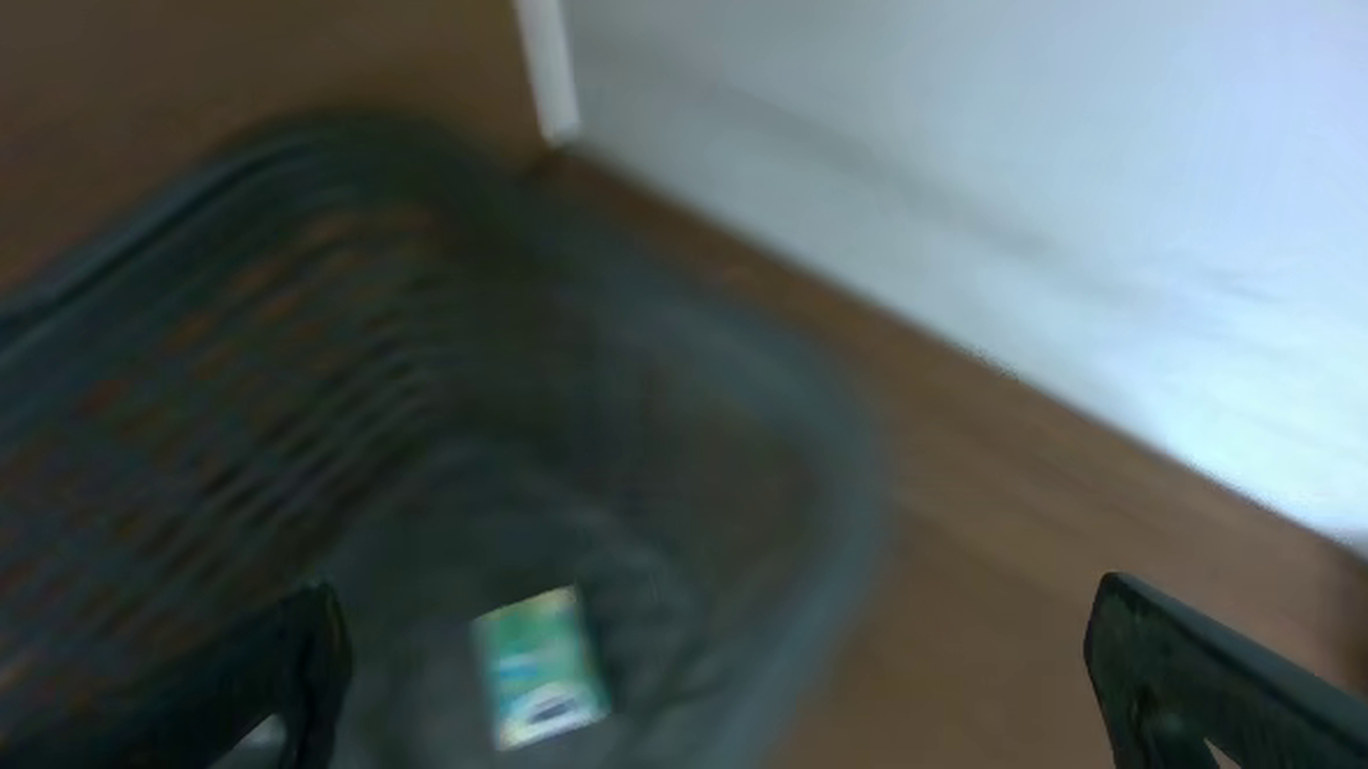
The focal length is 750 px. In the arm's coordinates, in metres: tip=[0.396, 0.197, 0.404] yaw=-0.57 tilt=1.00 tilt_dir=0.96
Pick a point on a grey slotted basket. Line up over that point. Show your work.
Grey slotted basket: pixel (364, 383)
Going straight down, the gripper lands at: (671, 767)
Gap right in the image ≈ -0.187 m
Gap up in the image ≈ 0.186 m
Image right, in the arm's axes = (cos(yaw), sin(yaw)) = (cos(-0.57), sin(-0.57)) = (0.842, -0.540)
Image up, in the arm's axes = (-sin(yaw), cos(yaw)) = (0.540, 0.842)
Move = gap right * image right + gap up * image up = -0.187 * (0.842, -0.540) + 0.186 * (0.540, 0.842) = (-0.057, 0.258) m
New position = tip + move = (0.396, 0.197) + (-0.057, 0.258) = (0.339, 0.455) m
Distance to move = sqrt((-0.057)^2 + 0.258^2) = 0.264 m
Lined up before moving (within 0.02 m)? 0.264 >= 0.02, so no
